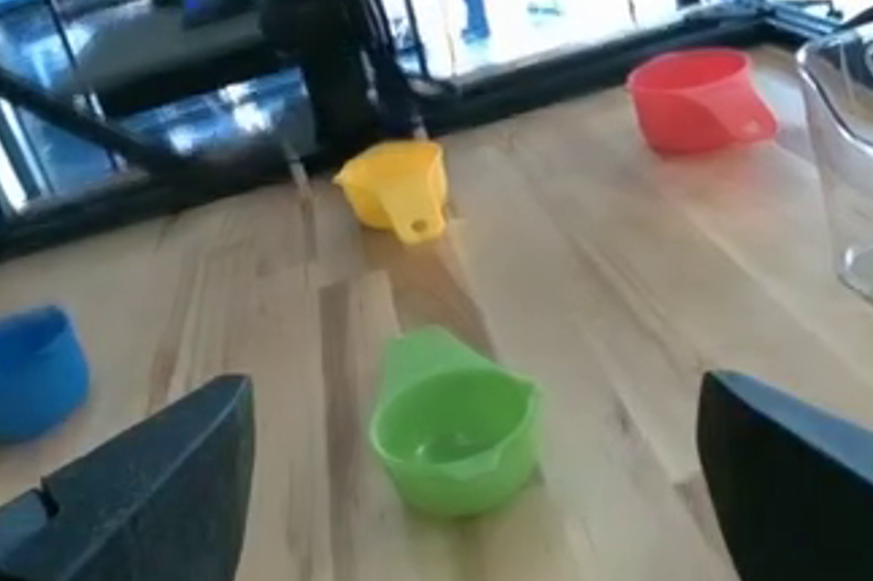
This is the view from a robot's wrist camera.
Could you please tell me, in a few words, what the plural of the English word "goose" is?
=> The plural is "geese".
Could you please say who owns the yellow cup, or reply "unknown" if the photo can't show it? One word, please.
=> Unknown
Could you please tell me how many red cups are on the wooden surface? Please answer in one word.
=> One
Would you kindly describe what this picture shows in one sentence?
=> A gripper's two dark fingers reach over a wooden surface holding several colourful plastic cups, with a clear container at the right edge.
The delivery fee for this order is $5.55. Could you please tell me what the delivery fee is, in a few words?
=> It is $5.55.
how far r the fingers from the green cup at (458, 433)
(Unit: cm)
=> around 27.5 cm
